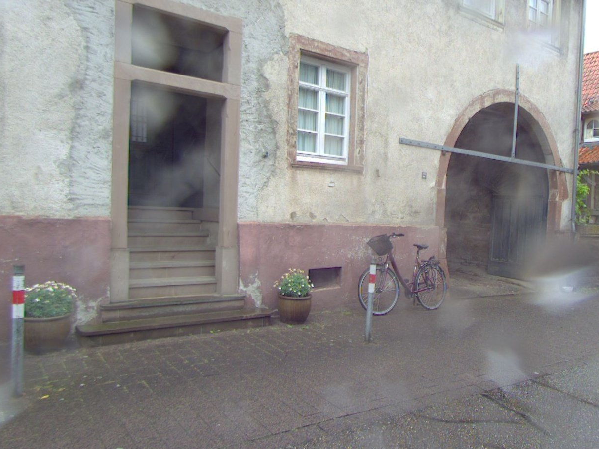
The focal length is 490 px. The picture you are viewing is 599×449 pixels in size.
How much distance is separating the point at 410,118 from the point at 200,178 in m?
3.52

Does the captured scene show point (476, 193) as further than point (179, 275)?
Yes

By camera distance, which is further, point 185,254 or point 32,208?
point 185,254

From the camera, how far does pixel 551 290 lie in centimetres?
1000

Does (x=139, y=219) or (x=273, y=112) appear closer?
(x=273, y=112)

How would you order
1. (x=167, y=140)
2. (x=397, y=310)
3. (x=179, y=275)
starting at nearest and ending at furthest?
(x=179, y=275)
(x=397, y=310)
(x=167, y=140)

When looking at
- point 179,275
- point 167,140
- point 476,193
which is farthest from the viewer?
point 476,193

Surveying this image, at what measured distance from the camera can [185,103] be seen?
7.84 m

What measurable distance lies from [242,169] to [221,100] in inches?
33.9

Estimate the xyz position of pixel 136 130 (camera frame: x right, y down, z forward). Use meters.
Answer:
(-2.42, -1.35, 7.56)

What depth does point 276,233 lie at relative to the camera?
6.57 m

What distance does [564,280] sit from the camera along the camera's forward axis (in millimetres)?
10605

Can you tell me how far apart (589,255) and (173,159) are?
9557 mm

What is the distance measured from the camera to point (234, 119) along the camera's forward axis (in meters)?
6.28

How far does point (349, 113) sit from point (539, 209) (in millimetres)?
5882

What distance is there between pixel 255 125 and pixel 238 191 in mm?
879

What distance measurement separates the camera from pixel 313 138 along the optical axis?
7160mm

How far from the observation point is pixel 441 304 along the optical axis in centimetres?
766

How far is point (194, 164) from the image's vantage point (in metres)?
7.87

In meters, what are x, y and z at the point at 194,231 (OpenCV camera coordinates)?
(-1.49, 0.10, 7.15)

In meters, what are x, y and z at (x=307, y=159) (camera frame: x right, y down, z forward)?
(0.13, -0.88, 6.84)

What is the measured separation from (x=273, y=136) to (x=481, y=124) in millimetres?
7469

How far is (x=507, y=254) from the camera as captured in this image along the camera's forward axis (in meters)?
11.2
